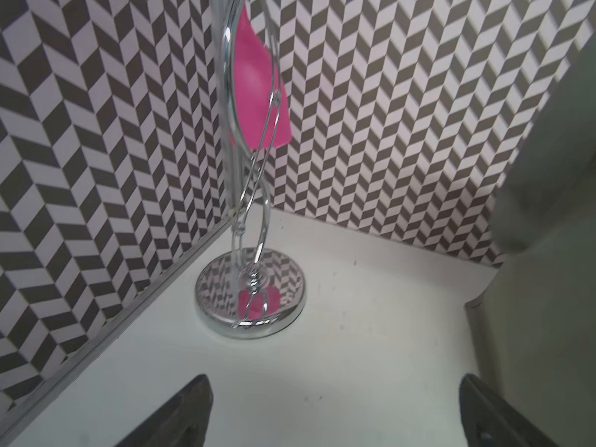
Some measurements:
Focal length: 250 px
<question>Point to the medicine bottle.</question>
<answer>not in this picture</answer>
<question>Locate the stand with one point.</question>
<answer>(251, 297)</answer>
